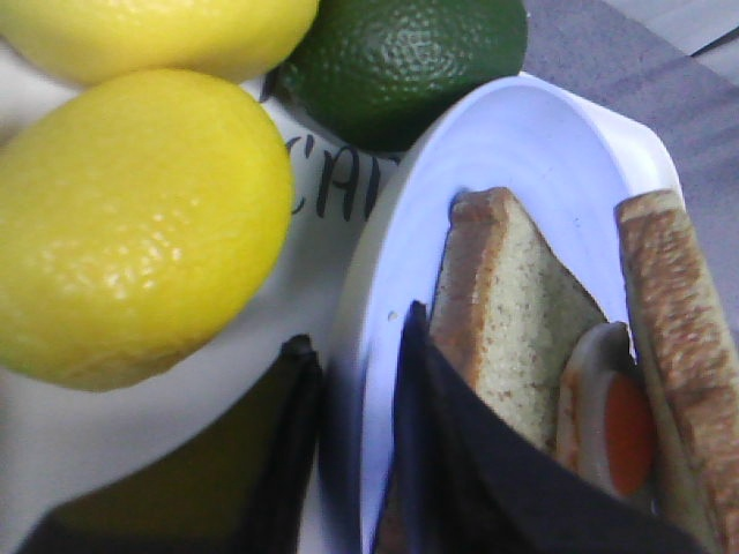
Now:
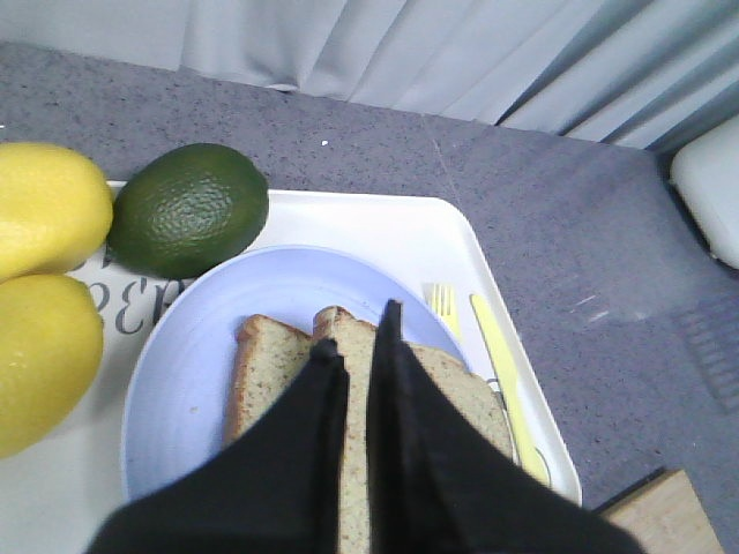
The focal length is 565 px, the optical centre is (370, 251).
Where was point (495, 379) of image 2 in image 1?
hidden
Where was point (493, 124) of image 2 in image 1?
[690, 54]
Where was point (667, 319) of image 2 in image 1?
out of view
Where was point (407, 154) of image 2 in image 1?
[610, 60]
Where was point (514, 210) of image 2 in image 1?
[703, 168]
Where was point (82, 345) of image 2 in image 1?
[267, 216]
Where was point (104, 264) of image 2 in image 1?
[263, 97]
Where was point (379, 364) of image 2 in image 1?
on the gripper
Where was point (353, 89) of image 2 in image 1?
out of view
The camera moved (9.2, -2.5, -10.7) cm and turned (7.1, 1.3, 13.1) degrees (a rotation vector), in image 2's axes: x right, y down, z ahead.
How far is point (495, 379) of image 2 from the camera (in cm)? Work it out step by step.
In image 1: hidden, so can't triangulate
Depth by eye ≈ 43.2 cm
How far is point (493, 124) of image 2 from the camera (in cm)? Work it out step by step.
In image 1: (690, 54)
Lens distortion: small
Without the rotation = (690, 54) rotated by (-7.1, -1.3, -13.1) degrees = (619, 69)
Parallax in x = 619 - 493 = 126 px
Pixels from centre = 619 - 370 = 249 px
Depth = (focal length * move right - pixels from centre * move ahead) / parallax = (565 * 9.2 - 249 * (-10.7)) / 126 = (5198 - (-2664.3)) / 126 = 7862.3 / 126 = 62.4 cm
